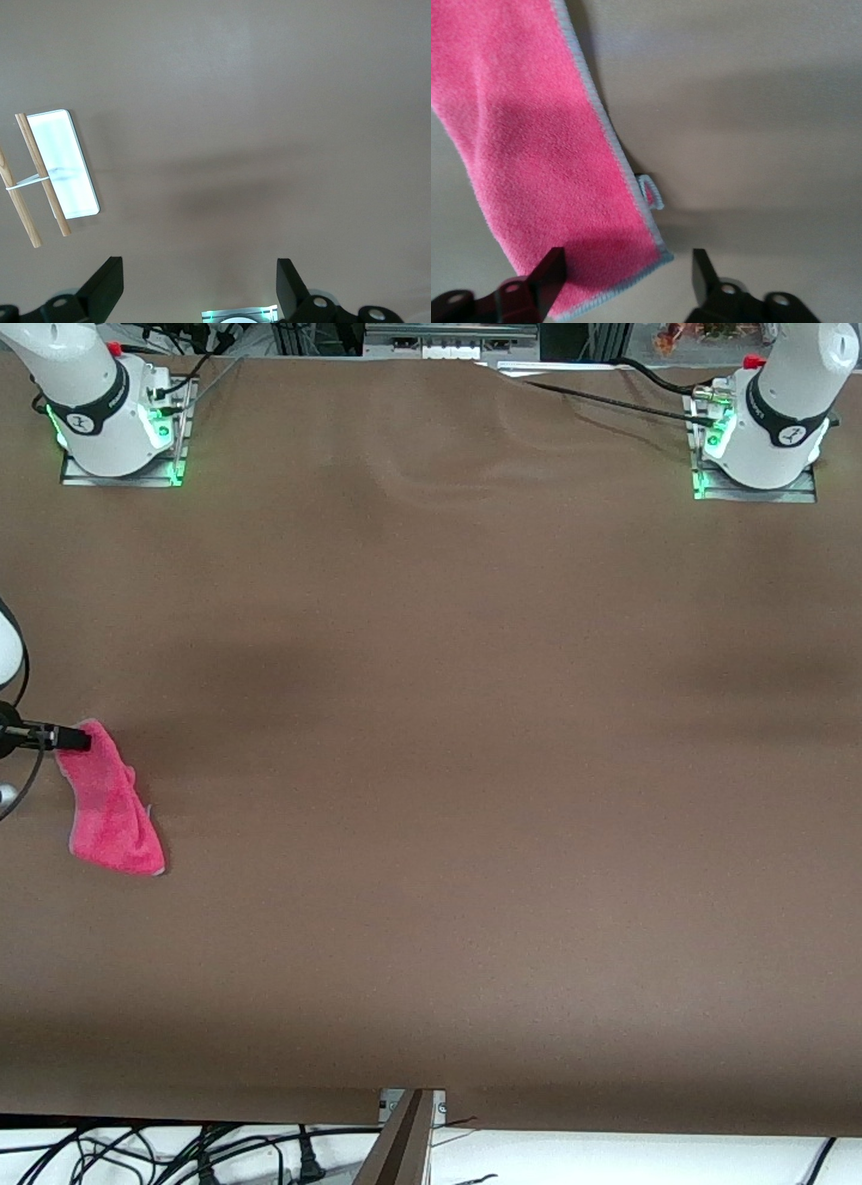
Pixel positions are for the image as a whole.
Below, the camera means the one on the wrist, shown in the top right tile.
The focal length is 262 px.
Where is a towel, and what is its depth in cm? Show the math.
Location: (538, 155)
Edges: (468, 173), (607, 115)
Apparent size = sqrt((607 - 468)**2 + (173 - 115)**2) = 151 px
Real size ~ 9.0 cm
Depth = focal length * real size / apparent size = 262 * 9.0 / 151 = 15.6 cm
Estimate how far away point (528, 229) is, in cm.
15.5
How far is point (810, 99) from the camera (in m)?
0.136
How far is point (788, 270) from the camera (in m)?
0.176
